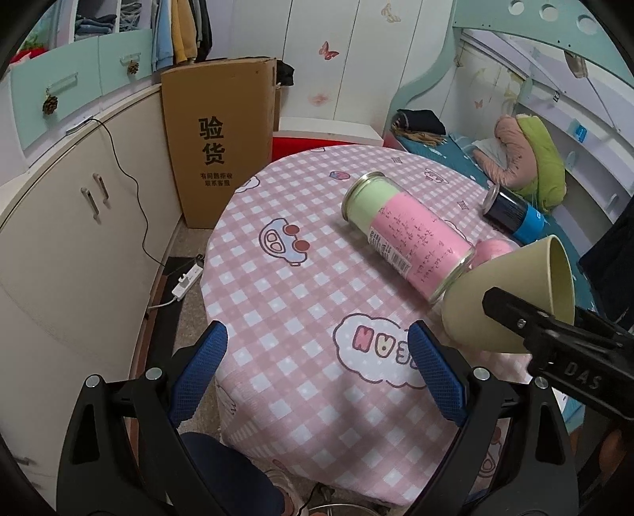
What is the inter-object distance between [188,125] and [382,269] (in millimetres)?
966

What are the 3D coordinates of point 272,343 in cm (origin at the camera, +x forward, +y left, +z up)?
(17.7, 3.5, -6.8)

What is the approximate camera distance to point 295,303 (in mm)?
204

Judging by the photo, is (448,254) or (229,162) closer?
(448,254)

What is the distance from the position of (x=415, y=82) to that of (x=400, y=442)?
1.848m

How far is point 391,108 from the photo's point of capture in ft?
4.688

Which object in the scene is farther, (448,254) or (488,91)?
(488,91)

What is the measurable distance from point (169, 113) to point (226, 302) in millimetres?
961

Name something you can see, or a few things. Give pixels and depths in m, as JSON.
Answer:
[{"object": "table", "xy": [300, 278], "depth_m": 0.224}]

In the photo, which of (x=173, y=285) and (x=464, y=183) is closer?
(x=464, y=183)

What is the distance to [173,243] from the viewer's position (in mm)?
1093

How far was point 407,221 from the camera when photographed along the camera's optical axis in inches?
7.98

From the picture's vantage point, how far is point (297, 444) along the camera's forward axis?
0.128m

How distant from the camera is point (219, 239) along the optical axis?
24.2 centimetres

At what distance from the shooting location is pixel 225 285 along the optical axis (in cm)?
20.6

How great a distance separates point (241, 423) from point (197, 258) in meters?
1.040

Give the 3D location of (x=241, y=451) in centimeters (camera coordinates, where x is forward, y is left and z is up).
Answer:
(21.2, 9.1, -23.7)

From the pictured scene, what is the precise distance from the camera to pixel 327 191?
32.4 cm
